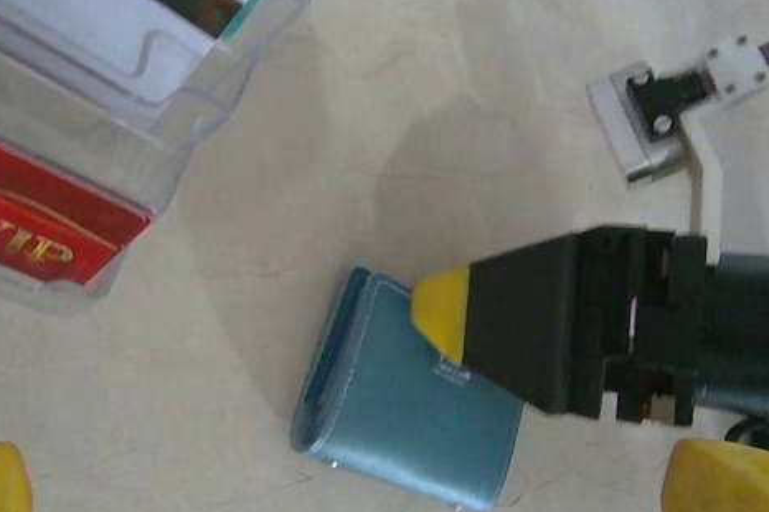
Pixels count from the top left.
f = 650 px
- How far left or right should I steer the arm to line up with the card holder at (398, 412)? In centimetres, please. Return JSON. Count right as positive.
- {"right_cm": 2.3}
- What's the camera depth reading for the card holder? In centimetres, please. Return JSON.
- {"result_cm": 25.3}
